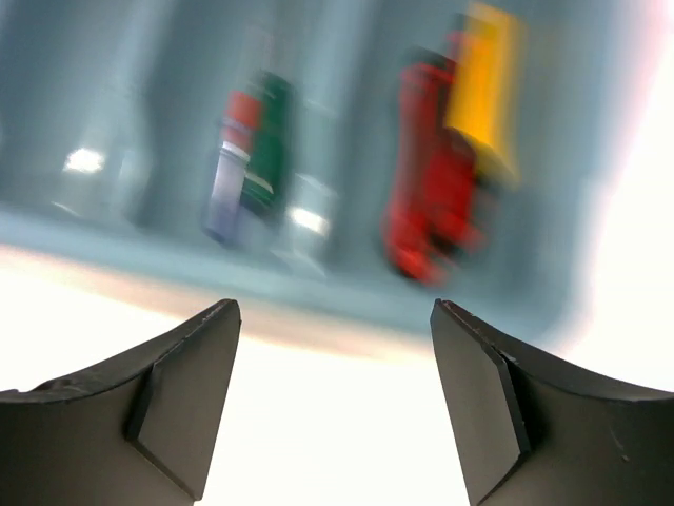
What distance separates the surface at (x=207, y=255) from the camera?
[A] 7.9 inches
[B] 17.3 inches
-> [A]
What's the distance from my viewpoint to the surface at (x=46, y=156)?
[A] 19.7 inches
[B] 54.9 inches
[C] 11.8 inches
[D] 32.9 inches
-> [C]
Which has the lower depth value, the surface at (x=416, y=316) or the surface at (x=203, y=248)?
[A] the surface at (x=416, y=316)
[B] the surface at (x=203, y=248)
-> [A]
How far does the surface at (x=312, y=81) lie from the point of view of this shot?
[A] 11.4 inches
[B] 5.9 inches
[C] 3.0 inches
[D] 22.1 inches
-> [A]
